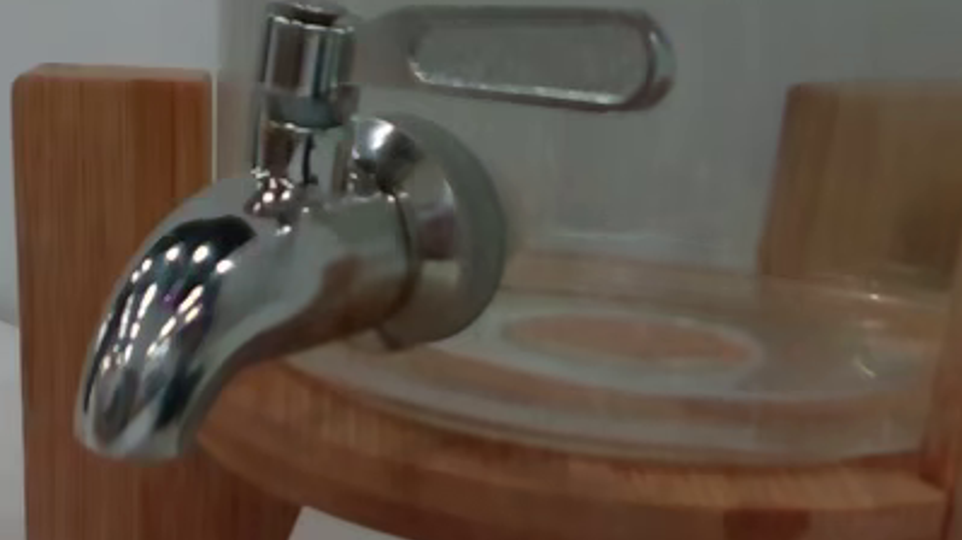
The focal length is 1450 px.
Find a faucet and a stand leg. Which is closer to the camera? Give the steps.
Faucet: pixel (362, 225), depth: about 19.3 cm
Stand leg: pixel (112, 143), depth: about 25.7 cm
Compare the depths: 19.3 < 25.7
Closer to the camera: faucet
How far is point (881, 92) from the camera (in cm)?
20.6
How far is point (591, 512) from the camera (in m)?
0.197
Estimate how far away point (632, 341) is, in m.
0.212
